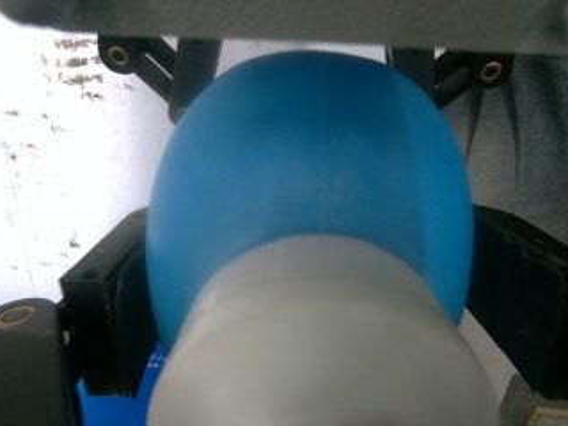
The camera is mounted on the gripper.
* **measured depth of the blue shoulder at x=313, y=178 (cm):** 6
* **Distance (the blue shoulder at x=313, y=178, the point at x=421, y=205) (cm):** 2
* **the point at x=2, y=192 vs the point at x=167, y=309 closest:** point at x=167, y=309
